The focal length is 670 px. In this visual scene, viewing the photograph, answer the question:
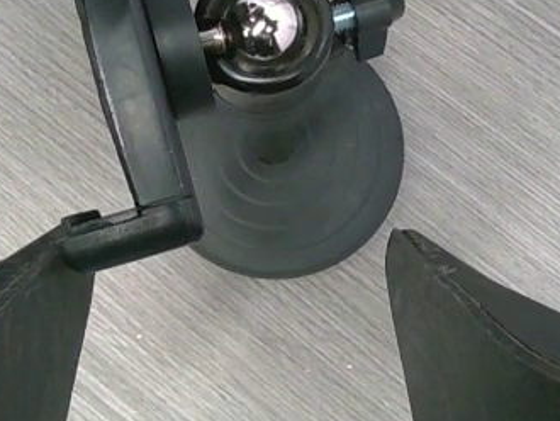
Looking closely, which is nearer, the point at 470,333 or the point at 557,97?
the point at 470,333

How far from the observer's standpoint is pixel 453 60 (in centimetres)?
29.9

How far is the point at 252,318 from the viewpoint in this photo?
29.5cm

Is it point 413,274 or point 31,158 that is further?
point 31,158

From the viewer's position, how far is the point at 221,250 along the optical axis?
0.28 m

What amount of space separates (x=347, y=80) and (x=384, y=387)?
0.436 ft

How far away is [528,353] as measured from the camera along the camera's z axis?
0.08 m

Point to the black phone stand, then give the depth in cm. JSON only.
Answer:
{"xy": [299, 184], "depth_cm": 28.2}

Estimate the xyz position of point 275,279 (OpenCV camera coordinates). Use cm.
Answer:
(-0.2, 2.9, 29.1)

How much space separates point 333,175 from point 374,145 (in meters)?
0.02

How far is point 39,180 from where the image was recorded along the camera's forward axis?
30.0cm

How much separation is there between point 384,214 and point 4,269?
0.20 meters

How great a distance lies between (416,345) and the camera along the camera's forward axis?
0.13 metres

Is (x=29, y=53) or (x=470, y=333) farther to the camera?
(x=29, y=53)

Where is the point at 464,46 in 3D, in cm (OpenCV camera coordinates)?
(8.3, -7.4, 30.0)

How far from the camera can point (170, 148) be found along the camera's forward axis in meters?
0.14

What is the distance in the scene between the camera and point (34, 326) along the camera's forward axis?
0.11 metres

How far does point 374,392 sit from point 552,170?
12.4 centimetres
